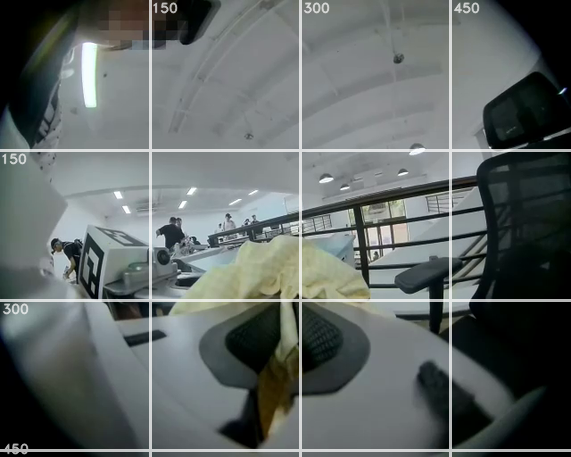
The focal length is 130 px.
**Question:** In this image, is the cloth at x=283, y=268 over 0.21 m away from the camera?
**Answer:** no

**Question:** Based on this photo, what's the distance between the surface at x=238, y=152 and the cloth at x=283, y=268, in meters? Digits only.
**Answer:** 4.20

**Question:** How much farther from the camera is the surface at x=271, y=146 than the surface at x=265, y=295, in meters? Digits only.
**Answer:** 3.98

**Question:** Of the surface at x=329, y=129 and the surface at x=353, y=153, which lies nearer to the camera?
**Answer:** surface at x=329, y=129

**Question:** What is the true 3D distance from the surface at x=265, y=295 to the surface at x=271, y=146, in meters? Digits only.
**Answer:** 4.88

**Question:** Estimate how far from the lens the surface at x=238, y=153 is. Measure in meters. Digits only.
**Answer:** 3.40

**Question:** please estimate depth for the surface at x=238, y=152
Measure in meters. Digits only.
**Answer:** 3.39

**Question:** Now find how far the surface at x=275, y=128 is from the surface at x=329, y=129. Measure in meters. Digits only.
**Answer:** 1.72

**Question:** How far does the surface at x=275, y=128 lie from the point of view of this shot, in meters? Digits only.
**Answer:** 3.28

